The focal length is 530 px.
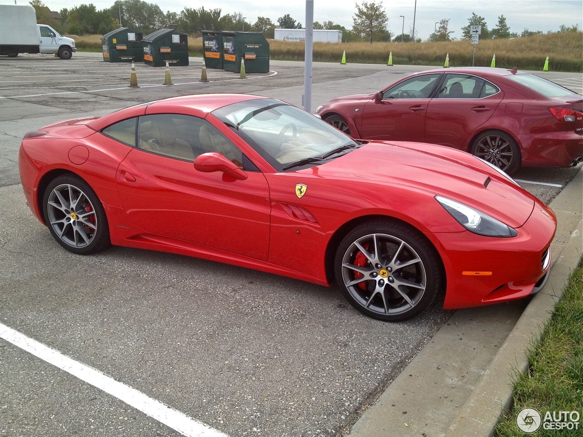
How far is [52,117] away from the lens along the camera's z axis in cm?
1199

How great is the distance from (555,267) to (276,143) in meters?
2.39

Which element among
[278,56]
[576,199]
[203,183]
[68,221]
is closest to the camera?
[203,183]

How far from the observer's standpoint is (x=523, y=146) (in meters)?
6.81

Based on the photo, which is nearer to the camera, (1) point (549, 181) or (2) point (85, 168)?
(2) point (85, 168)

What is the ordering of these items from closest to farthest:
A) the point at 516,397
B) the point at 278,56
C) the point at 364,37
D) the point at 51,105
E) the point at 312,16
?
the point at 516,397 → the point at 312,16 → the point at 51,105 → the point at 278,56 → the point at 364,37

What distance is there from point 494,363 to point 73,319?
8.85 feet

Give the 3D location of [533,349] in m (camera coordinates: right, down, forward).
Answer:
(1.38, 0.75, 3.00)

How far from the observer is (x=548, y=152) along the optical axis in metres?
6.72

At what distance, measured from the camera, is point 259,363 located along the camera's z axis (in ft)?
10.1

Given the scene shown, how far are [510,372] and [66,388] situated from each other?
7.84 ft

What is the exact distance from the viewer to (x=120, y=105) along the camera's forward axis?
47.1 feet

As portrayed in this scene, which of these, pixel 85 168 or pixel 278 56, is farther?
pixel 278 56

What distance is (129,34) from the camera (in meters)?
32.4

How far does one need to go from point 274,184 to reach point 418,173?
1.03m

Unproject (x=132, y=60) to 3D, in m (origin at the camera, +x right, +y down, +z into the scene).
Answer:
(-9.96, -9.87, 32.84)

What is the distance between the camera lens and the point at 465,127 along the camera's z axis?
23.7 ft

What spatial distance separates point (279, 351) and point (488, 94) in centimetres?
545

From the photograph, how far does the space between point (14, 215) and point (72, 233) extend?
141 centimetres

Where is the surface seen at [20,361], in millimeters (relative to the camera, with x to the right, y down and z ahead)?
(-1605, 845, 3107)

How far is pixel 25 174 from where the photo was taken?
4.81 meters

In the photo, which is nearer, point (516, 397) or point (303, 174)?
point (516, 397)

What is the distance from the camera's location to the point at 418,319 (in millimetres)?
3590
